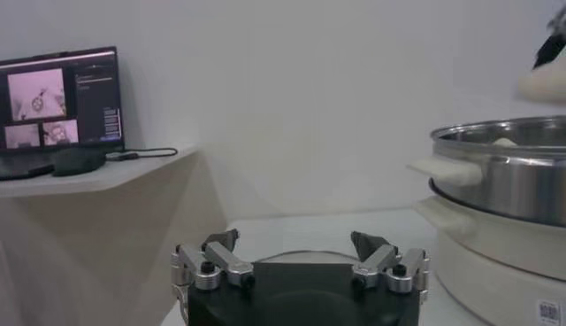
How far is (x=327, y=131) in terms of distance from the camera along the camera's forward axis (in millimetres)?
702

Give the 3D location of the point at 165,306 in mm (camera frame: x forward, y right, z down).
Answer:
(866, -356, 426)

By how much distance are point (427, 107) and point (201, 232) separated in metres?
0.656

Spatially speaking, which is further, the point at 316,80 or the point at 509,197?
the point at 316,80

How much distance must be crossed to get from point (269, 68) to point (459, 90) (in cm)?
43.5

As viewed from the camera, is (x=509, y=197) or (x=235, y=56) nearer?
(x=509, y=197)

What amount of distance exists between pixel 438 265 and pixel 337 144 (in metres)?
0.352

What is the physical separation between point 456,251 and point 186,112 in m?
0.646

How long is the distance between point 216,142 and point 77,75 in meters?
0.382

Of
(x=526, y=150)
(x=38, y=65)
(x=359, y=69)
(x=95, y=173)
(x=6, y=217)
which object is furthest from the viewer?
(x=6, y=217)

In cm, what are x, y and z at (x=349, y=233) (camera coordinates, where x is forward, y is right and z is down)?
(60.8, 13.7, 14.4)

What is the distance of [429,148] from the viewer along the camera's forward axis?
67.7 cm

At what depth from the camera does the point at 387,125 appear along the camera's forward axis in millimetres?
681

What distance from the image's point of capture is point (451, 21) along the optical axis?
2.044ft

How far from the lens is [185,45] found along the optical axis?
2.321 feet

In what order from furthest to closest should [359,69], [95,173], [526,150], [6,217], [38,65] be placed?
[6,217] → [38,65] → [359,69] → [95,173] → [526,150]

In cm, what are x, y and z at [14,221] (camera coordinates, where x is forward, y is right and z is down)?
(87.0, -81.4, 17.1)

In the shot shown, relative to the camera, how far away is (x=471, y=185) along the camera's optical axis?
0.324 m

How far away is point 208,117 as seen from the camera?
73.5 cm

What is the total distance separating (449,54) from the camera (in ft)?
2.087

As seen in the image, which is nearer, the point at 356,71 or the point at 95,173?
the point at 95,173

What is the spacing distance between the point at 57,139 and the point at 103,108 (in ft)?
0.493

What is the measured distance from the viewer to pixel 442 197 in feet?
1.232
